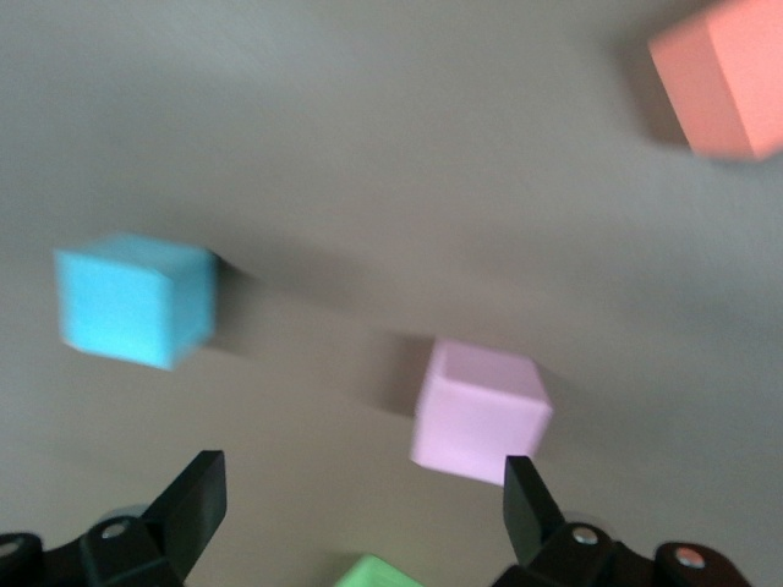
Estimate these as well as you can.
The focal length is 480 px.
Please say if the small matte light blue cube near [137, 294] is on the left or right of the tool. Left.
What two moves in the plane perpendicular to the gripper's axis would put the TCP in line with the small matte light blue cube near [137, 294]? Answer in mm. Go 134 mm left and 56 mm up.
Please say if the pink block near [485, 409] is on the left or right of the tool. Right.
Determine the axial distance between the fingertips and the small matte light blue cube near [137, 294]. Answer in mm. Looks like 104 mm.
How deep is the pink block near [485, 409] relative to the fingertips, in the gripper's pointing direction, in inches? Roughly 3.8 in ahead of the tips.
